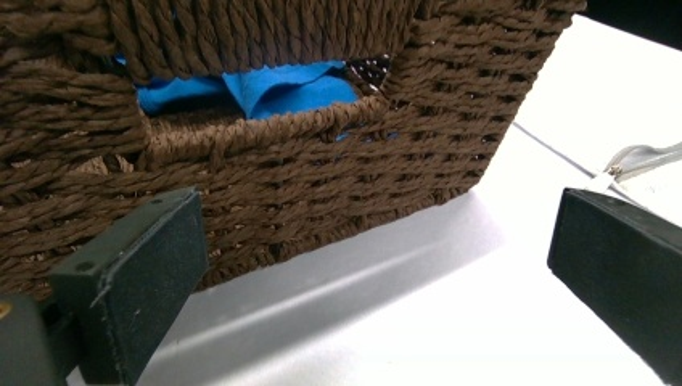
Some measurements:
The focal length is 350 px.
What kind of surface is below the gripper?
A smooth white surface
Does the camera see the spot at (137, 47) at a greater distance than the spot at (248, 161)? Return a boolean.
False
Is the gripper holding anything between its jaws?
No, the jaws are open with nothing held between them.
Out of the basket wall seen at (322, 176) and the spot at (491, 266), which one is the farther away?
The spot at (491, 266).
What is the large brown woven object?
A wicker-style basket
